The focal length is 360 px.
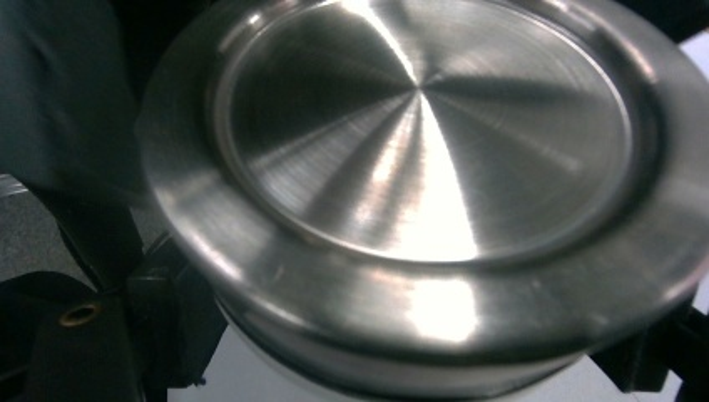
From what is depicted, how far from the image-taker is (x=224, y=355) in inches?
6.90

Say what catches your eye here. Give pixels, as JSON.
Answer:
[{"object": "lid", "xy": [427, 158]}]

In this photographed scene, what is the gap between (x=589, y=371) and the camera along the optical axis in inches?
6.66

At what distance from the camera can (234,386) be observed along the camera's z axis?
16.8 cm
